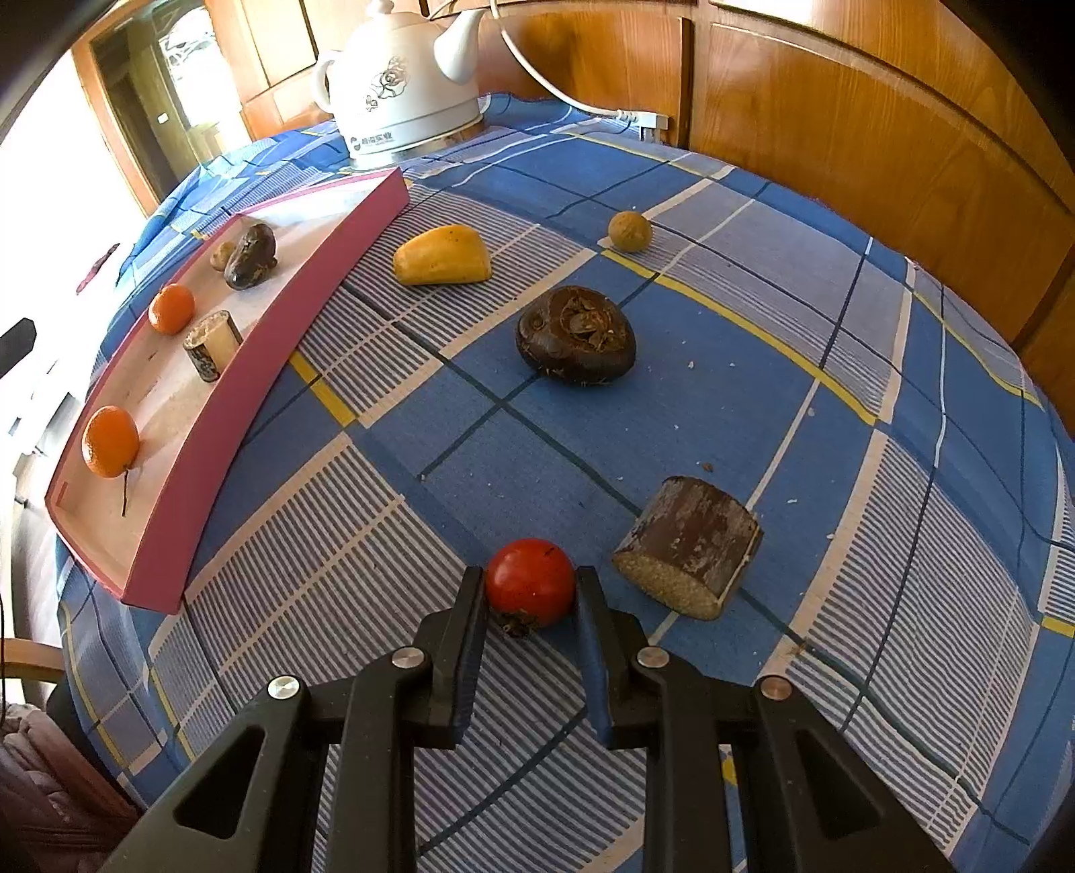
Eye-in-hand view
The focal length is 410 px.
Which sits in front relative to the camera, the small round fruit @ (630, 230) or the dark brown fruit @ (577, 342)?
The dark brown fruit.
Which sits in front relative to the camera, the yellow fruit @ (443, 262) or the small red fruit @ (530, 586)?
The small red fruit.
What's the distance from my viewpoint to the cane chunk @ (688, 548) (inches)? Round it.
~4 in.
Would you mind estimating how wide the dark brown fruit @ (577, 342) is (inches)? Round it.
~2 in.
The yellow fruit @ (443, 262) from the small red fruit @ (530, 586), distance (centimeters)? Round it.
~15 cm.
